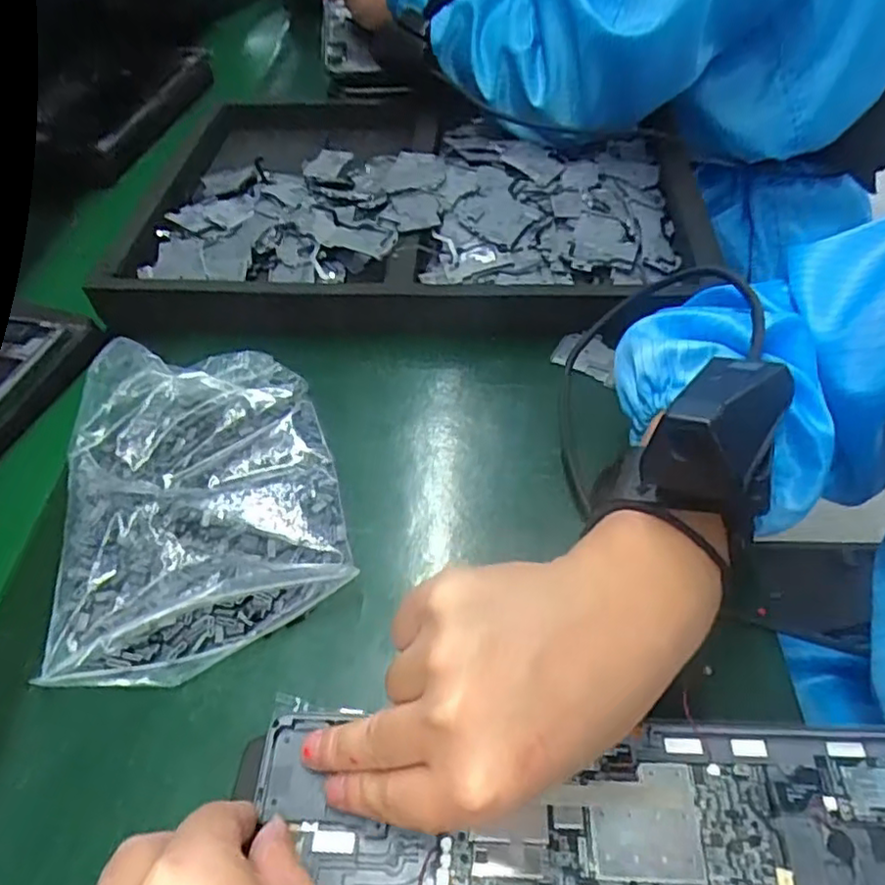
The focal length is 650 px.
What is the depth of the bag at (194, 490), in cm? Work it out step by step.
Opposite edges: (124, 337), (124, 687)
True size ≈ 19.4 cm
Size in the image = 687 - 337 = 350 px
Distance from the camera = focal length · true size / size in the image = 650 · 19.4 / 350 = 36.0 cm
